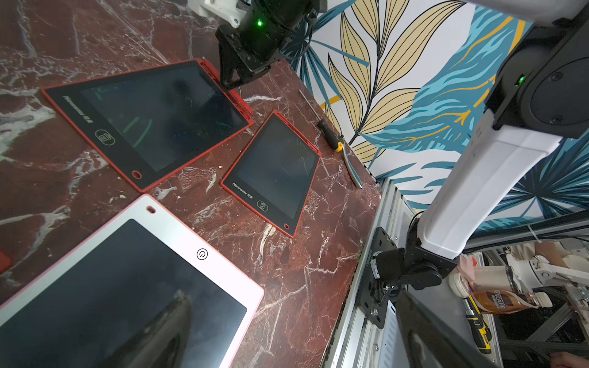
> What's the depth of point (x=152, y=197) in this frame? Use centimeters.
24.6 cm
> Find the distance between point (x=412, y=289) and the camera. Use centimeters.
48.3 cm
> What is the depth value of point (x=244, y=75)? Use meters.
0.298 m
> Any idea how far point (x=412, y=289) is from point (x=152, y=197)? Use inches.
21.7 in
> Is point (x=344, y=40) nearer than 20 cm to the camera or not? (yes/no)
no
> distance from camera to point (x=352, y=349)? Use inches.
13.0 in
